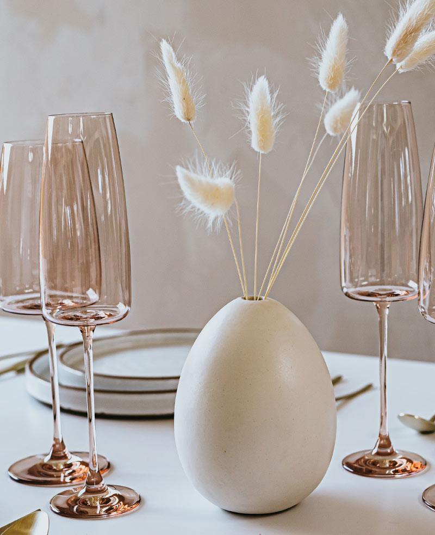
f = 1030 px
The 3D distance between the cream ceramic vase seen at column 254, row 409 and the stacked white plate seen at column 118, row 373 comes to 0.271 m.
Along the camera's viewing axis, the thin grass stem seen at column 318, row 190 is 0.628 m out.
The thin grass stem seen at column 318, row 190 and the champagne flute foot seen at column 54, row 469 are 0.261 m apart.
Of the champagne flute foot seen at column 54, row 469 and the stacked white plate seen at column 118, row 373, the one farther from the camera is the stacked white plate.
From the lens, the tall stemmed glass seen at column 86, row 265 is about 0.635 m away.
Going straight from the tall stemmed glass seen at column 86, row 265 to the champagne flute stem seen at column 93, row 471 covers 0.129 m.
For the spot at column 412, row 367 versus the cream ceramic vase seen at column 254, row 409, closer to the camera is the cream ceramic vase seen at column 254, row 409.
